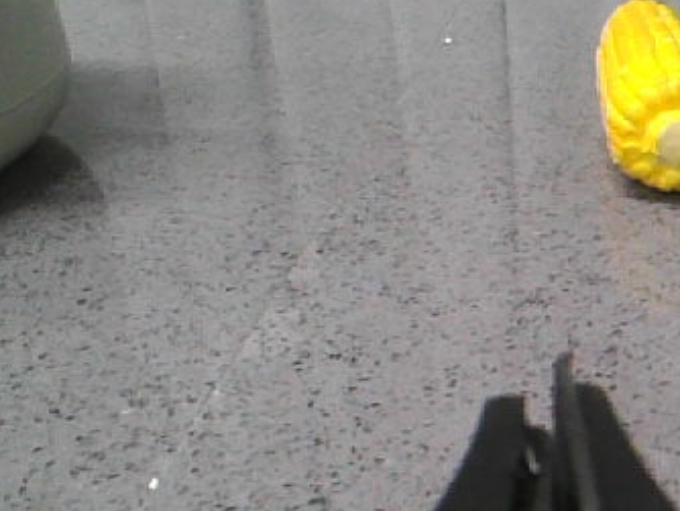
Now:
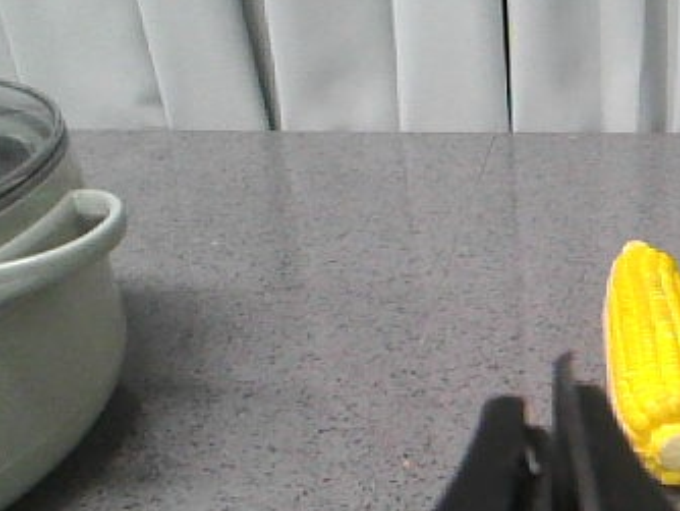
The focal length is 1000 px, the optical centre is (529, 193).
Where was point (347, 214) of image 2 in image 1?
[323, 19]
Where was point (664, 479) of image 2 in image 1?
[665, 182]
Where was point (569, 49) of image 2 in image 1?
out of view
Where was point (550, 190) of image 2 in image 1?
[542, 0]
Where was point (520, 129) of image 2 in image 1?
out of view
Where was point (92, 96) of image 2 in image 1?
out of view
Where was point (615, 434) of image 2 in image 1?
on the gripper
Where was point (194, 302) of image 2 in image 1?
[153, 78]
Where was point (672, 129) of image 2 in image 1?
out of view
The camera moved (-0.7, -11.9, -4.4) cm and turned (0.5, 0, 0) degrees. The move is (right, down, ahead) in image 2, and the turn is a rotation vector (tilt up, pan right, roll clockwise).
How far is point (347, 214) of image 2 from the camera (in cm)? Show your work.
Same point in image 1: (323, 19)
Lens distortion: small
Corrected for the turn = (323, 19) rotated by (-0.5, 0, 0) degrees = (323, 28)
Shift in y = 28 - 214 = -186 px
Pixels from centre = 28 - 193 = -165 px
Depth = (focal length * move down - pixels from centre * move ahead) / shift = (1000 * (-11.9) - (-165) * (-4.4)) / (-186) = (-11900 - 726) / (-186) = -12626 / (-186) = 67.9 cm
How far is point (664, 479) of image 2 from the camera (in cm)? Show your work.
Same point in image 1: (665, 182)
Lens distortion: small
Corrected for the turn = (665, 182) rotated by (-0.5, 0, 0) degrees = (665, 191)
Shift in y = 191 - 479 = -288 px
Pixels from centre = 191 - 193 = -2 px
Depth = (focal length * move down - pixels from centre * move ahead) / shift = (1000 * (-11.9) - (-2) * (-4.4)) / (-288) = (-11900 - 8.8) / (-288) = -11908.8 / (-288) = 41.3 cm
